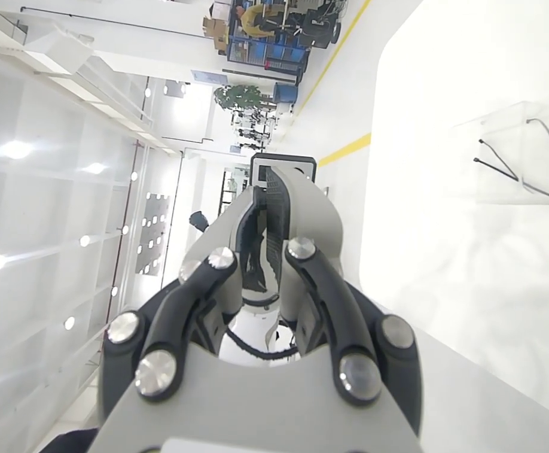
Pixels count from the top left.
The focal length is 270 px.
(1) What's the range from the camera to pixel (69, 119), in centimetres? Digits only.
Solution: 489.8
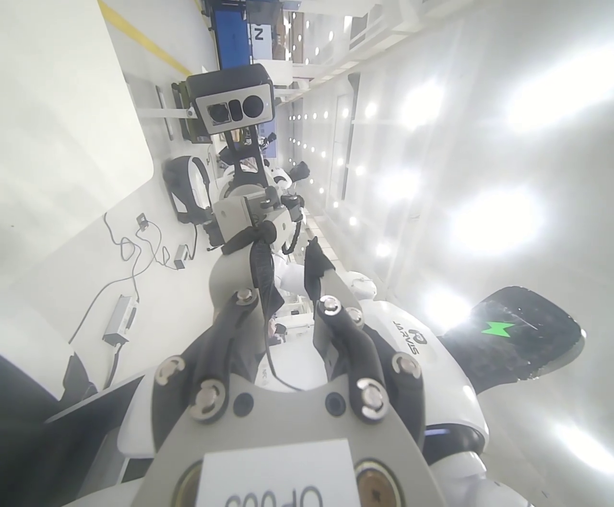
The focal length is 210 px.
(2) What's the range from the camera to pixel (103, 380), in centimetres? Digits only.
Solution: 119.4
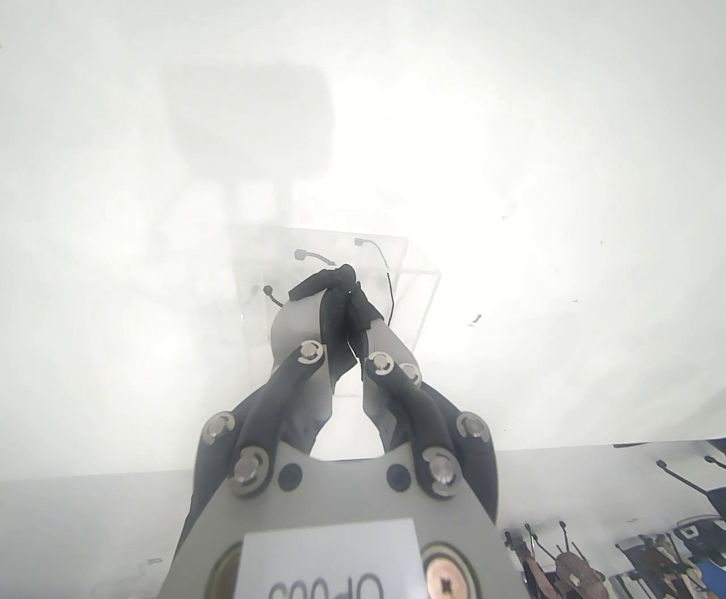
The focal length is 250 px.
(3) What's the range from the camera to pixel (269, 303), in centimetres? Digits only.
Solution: 16.7
